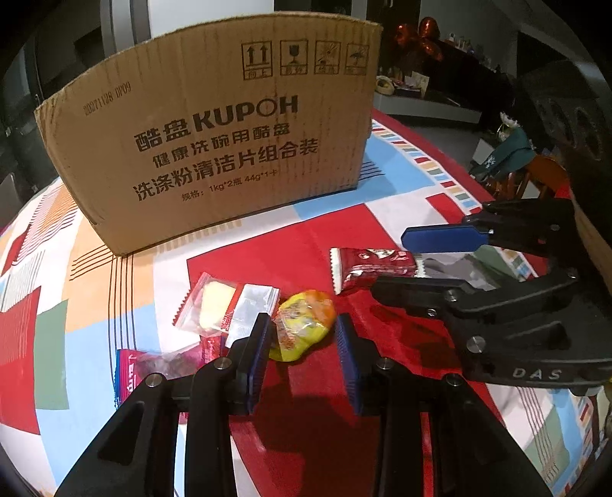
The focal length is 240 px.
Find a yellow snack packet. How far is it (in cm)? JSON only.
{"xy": [301, 325], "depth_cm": 12.0}
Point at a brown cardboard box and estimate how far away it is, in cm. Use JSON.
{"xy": [214, 126], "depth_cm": 11.7}
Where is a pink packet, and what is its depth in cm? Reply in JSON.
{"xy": [152, 363], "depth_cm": 10.6}
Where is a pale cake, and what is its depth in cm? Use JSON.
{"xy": [226, 301], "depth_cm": 13.5}
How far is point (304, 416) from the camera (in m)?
0.11
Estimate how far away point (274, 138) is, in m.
0.14
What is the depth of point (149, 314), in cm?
13.8
